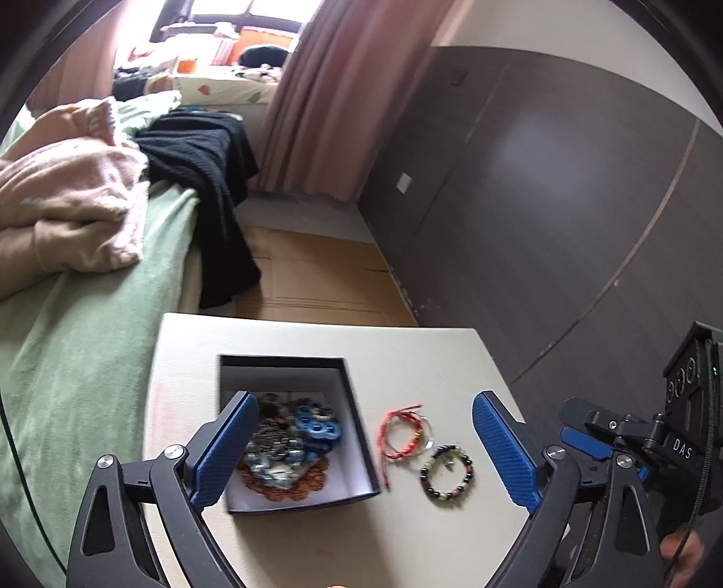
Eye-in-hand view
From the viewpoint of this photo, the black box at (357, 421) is 7.7 inches away.
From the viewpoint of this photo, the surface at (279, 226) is 49.0 inches away.
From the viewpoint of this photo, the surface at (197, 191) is 17.9 inches away.
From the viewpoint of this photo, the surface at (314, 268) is 44.3 inches away.
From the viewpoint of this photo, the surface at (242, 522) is 5.9 inches away.
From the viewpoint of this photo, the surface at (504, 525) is 8.2 inches away.
